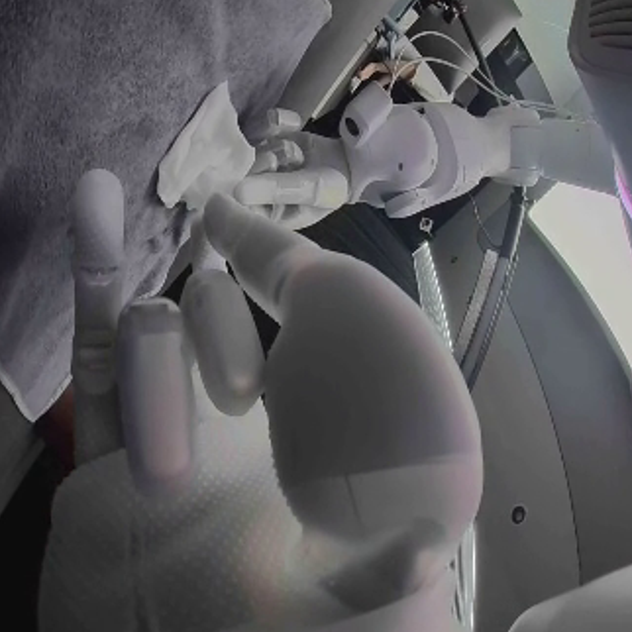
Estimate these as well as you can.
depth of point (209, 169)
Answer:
0.177 m.
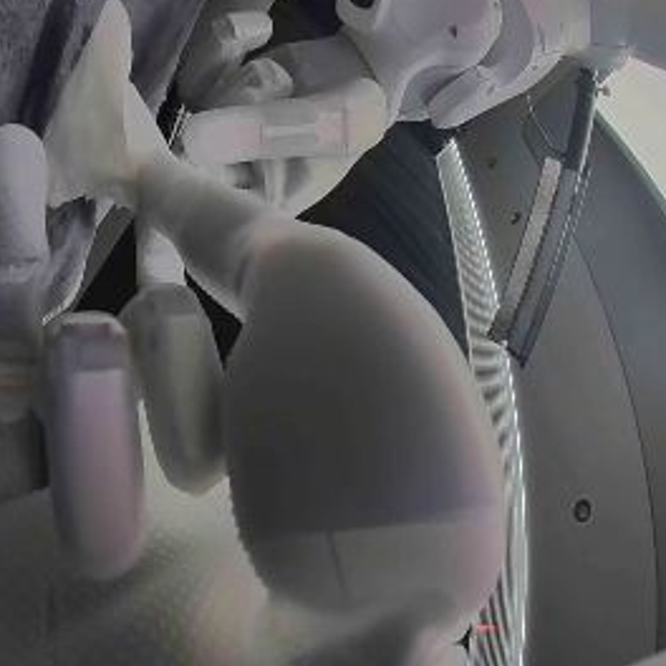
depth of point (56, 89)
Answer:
0.086 m.
